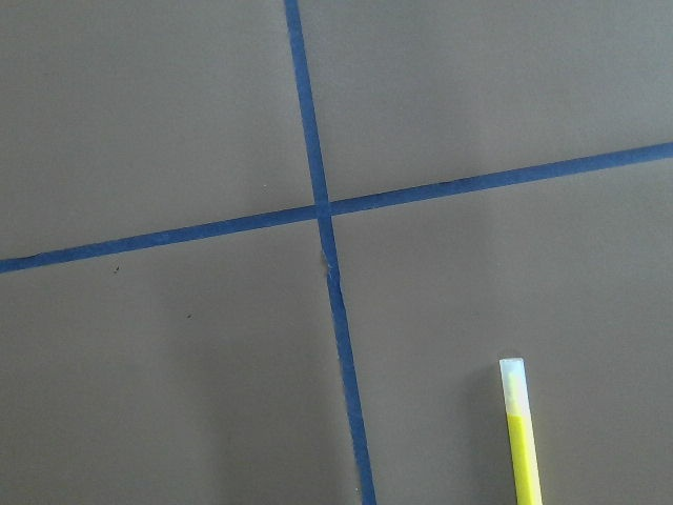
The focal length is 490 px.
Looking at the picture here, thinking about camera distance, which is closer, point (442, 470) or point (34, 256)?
point (442, 470)

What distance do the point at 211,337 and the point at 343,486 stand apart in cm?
14.2

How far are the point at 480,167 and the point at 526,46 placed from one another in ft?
0.296

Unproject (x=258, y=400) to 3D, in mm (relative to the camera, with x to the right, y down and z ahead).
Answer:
(-57, 108, 351)

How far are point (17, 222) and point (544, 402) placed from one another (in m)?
0.407

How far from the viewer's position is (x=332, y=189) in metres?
0.349

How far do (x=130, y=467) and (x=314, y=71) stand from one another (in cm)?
32.0

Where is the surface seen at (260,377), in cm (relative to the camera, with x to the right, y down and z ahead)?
(-5.6, 9.1, 35.1)

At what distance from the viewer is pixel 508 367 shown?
0.331 m

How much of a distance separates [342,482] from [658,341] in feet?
0.779

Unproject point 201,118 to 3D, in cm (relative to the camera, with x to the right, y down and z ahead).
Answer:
(-10.0, -9.8, 35.8)

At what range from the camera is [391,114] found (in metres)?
0.347

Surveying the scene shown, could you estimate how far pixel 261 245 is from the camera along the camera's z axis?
1.157 ft

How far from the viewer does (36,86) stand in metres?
0.370

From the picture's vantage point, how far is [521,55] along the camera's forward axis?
34.0 centimetres

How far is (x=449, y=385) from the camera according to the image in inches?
13.34

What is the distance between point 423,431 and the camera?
340 mm

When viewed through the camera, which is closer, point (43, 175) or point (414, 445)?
point (414, 445)

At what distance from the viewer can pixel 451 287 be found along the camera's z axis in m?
0.340

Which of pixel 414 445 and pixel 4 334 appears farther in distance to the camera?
pixel 4 334

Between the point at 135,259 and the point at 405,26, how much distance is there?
10.21 inches
